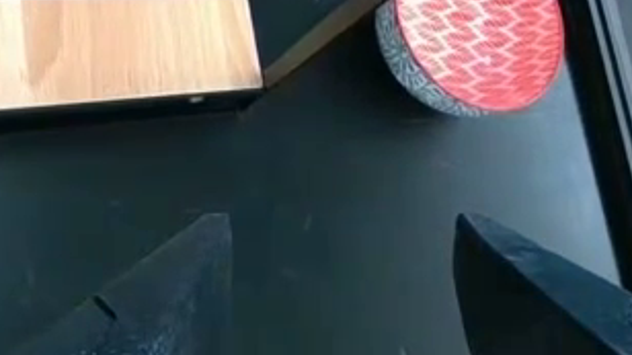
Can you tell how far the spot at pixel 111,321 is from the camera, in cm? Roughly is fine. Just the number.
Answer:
7
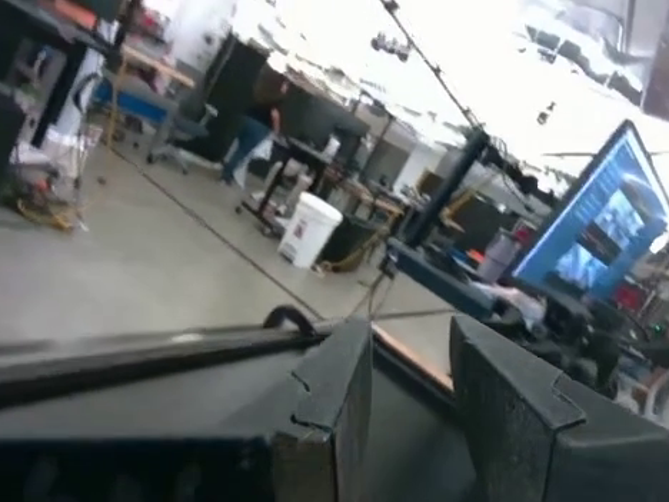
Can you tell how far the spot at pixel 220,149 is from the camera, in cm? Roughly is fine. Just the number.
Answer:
536
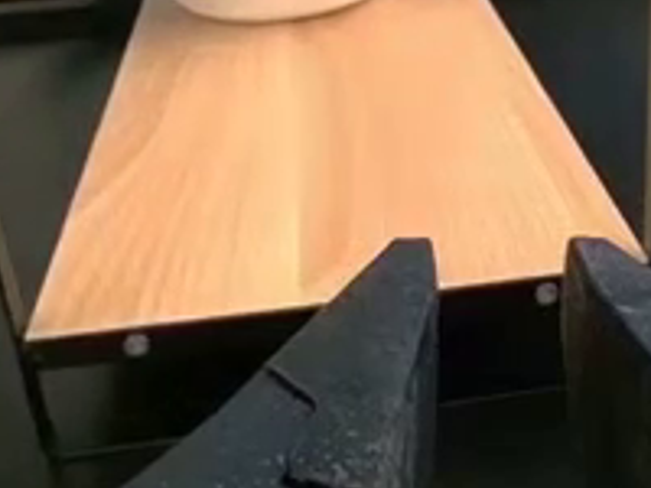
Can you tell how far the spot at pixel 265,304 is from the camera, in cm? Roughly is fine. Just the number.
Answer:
35
